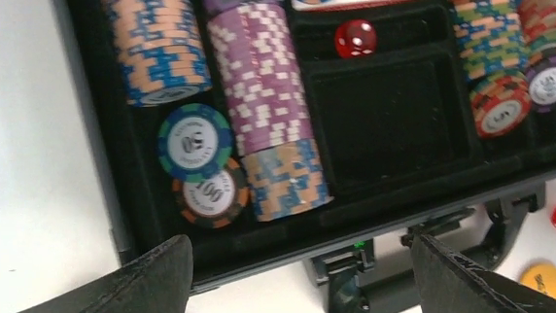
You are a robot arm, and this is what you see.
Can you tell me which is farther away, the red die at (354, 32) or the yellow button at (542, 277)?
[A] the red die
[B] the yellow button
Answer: [B]
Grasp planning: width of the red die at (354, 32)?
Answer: 0.9in.
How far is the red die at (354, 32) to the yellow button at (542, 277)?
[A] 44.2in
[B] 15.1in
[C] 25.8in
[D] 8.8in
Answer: [D]
